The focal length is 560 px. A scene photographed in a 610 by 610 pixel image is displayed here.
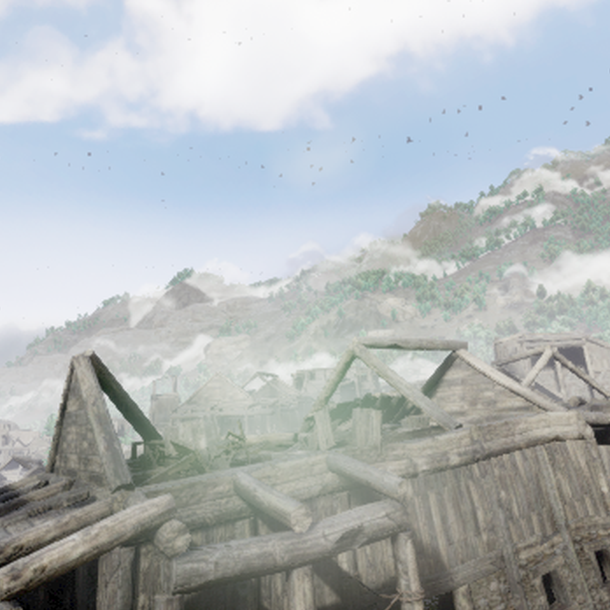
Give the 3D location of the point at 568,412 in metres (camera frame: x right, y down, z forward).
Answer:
(8.22, 3.22, 18.15)

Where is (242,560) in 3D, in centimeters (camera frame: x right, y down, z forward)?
(-98, 394, 966)

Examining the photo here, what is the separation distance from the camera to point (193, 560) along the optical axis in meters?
9.34

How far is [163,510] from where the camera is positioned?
31.1 ft

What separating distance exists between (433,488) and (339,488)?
294 centimetres

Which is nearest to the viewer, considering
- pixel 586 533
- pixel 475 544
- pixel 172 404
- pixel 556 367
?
pixel 475 544

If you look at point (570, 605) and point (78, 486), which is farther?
point (570, 605)

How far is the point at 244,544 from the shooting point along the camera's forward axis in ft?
32.4

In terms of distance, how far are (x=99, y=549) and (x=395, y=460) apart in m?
7.61

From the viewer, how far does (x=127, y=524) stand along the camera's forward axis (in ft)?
30.1

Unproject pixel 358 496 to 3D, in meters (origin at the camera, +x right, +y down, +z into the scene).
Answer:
(1.23, 4.25, 13.64)

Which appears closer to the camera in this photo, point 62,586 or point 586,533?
point 62,586

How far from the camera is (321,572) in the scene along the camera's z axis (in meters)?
12.7

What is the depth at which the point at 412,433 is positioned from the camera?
15.2m

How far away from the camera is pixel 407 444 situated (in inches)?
582

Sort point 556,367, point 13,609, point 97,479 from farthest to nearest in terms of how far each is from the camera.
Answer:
point 556,367 → point 97,479 → point 13,609

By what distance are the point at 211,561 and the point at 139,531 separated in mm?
1205

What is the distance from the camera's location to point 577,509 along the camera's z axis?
1726 cm

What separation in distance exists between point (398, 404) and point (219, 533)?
554 inches

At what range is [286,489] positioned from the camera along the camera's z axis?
1267 cm

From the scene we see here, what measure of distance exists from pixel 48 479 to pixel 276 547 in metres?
9.84

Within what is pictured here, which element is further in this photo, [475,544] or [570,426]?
[570,426]

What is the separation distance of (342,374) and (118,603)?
465 inches
